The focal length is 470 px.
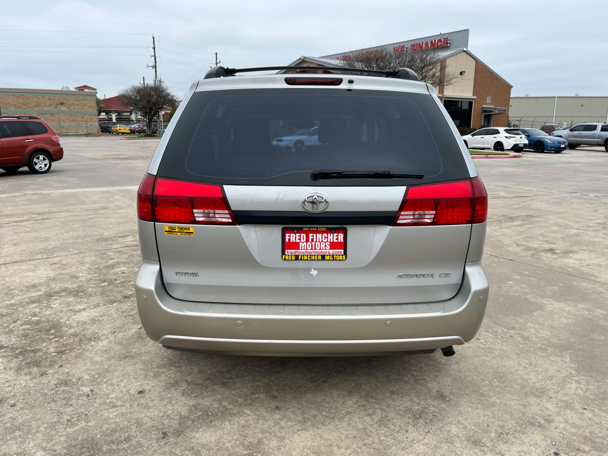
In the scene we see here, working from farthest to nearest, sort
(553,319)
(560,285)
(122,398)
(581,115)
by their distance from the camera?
(581,115) → (560,285) → (553,319) → (122,398)

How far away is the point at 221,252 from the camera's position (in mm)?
2520

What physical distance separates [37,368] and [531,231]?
22.2 ft

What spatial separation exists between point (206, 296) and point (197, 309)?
0.29ft

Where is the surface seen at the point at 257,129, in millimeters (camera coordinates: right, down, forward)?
(-258, -551, 2646)

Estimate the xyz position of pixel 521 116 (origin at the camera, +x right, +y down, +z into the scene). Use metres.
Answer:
(36.37, -18.74, 79.38)

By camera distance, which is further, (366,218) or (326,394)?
(326,394)

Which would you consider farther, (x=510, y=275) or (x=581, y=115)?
(x=581, y=115)

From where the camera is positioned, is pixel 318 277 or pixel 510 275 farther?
pixel 510 275

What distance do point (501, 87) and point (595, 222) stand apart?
154 feet

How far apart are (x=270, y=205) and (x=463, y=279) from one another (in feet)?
3.79

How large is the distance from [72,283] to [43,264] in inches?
33.7

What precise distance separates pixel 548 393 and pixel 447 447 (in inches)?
37.1

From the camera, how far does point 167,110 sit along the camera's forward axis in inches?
2559

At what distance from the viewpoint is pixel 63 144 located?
1406 inches

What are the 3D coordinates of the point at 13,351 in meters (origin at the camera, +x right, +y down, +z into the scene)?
(-2.12, 0.90, 3.45)

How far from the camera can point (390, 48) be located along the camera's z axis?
45.9 meters

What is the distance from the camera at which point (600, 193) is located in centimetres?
1149

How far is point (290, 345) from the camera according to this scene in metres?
2.50

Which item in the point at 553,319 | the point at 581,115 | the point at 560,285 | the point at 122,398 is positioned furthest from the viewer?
the point at 581,115

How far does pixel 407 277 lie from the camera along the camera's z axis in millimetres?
2580

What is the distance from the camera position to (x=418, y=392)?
300cm

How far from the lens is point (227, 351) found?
2.59 metres
